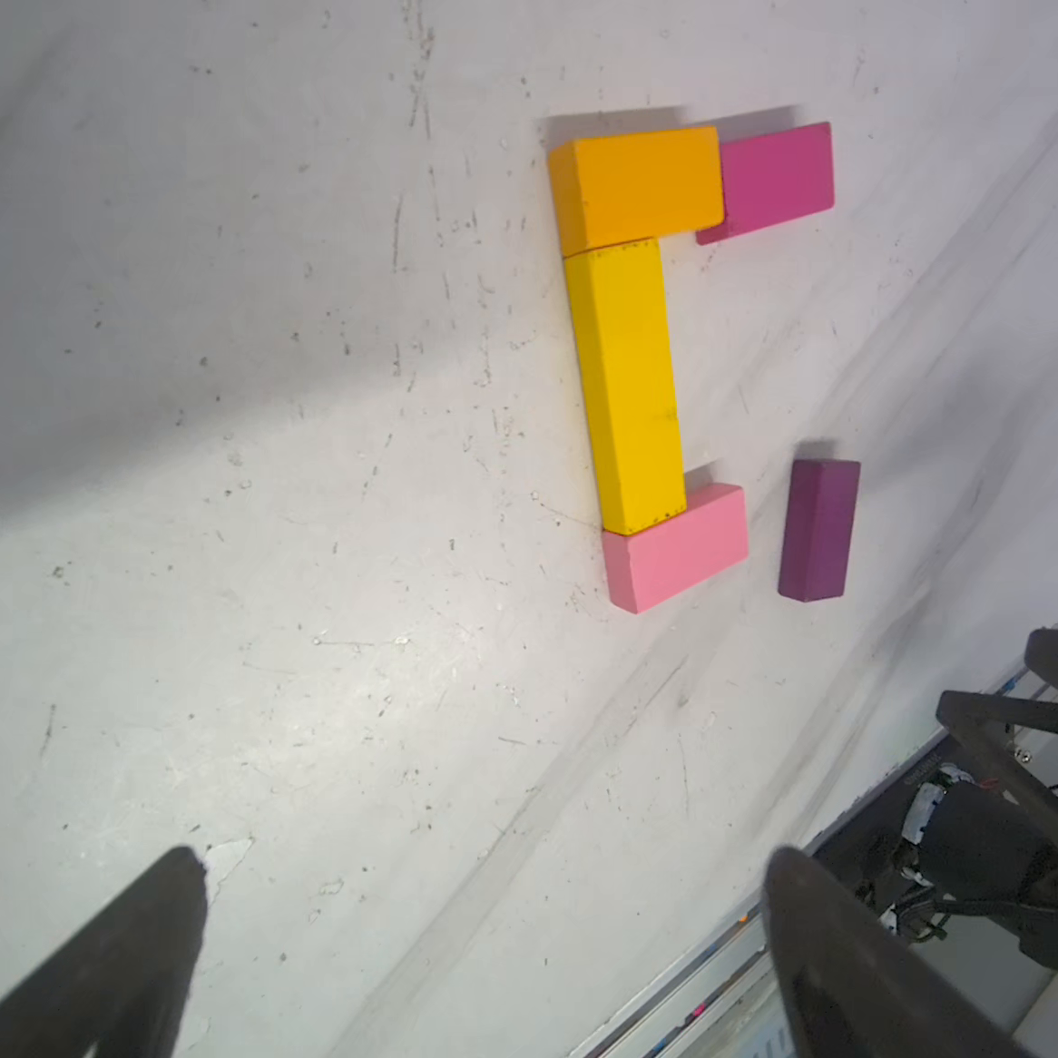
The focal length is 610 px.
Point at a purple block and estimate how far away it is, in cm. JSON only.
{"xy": [824, 482], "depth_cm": 26.7}
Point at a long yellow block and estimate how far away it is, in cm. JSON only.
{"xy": [612, 278], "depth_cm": 19.7}
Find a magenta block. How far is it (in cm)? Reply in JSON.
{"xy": [781, 164], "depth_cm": 22.3}
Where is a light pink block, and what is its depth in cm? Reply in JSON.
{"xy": [661, 561], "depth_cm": 22.8}
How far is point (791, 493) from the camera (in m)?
0.278
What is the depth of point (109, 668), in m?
0.162
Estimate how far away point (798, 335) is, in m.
0.265
